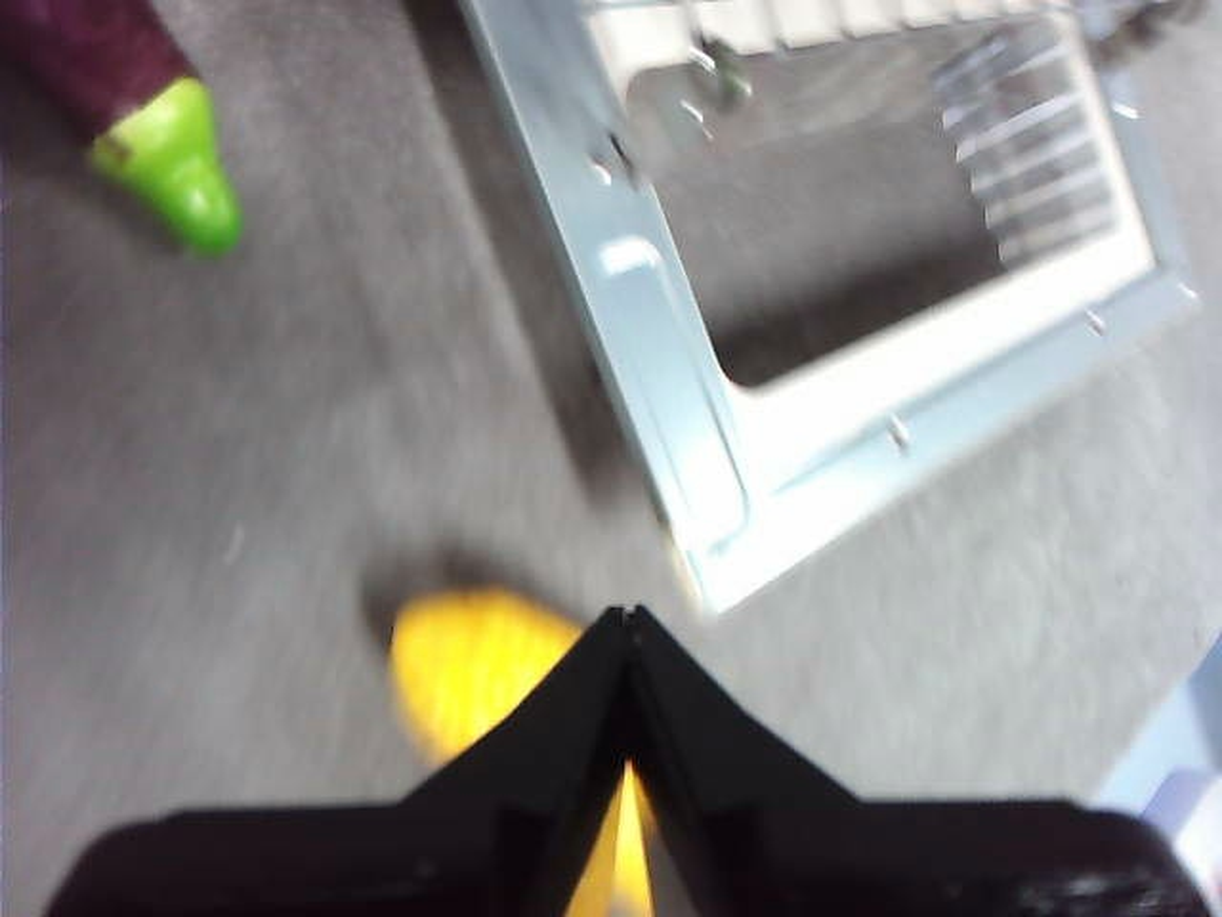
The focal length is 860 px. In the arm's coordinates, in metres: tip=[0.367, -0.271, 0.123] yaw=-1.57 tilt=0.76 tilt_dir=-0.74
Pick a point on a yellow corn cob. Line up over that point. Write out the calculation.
Yellow corn cob: at (470, 661)
Where the gripper would land: (439, 650)
Offset right in the image ≈ 0.006 m
Offset up in the image ≈ -0.002 m
Image right, in the arm's axes = (cos(yaw), sin(yaw)) = (cos(-1.57), sin(-1.57)) = (0.001, -1.000)
Image up, in the arm's axes = (-sin(yaw), cos(yaw)) = (1.000, 0.001)
Move = offset right × image right + offset up × image up = 0.006 × (0.001, -1.000) + (-0.002) × (1.000, 0.001) = (-0.002, -0.006) m
New position = tip + move = (0.367, -0.271) + (-0.002, -0.006) = (0.365, -0.277) m
Distance to move = √((-0.002)² + (-0.006)²) = 0.006 m
Lined up before the move (within 0.02 m)? 0.006 < 0.02, so yes
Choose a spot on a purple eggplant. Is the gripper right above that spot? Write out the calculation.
Purple eggplant: at (134, 75)
Where the gripper would land: (439, 650)
Offset right in the image ≈ -0.067 m
Offset up in the image ≈ 0.111 m
Image right, in the arm's axes = (cos(yaw), sin(yaw)) = (cos(-1.57), sin(-1.57)) = (0.001, -1.000)
Image up, in the arm's axes = (-sin(yaw), cos(yaw)) = (1.000, 0.001)
Move = offset right × image right + offset up × image up = -0.067 × (0.001, -1.000) + 0.111 × (1.000, 0.001) = (0.111, 0.067) m
New position = tip + move = (0.367, -0.271) + (0.111, 0.067) = (0.478, -0.204) m
Distance to move = √(0.111² + 0.067²) = 0.130 m
Lined up (within 0.02 m)? 0.130 ≥ 0.02, so no
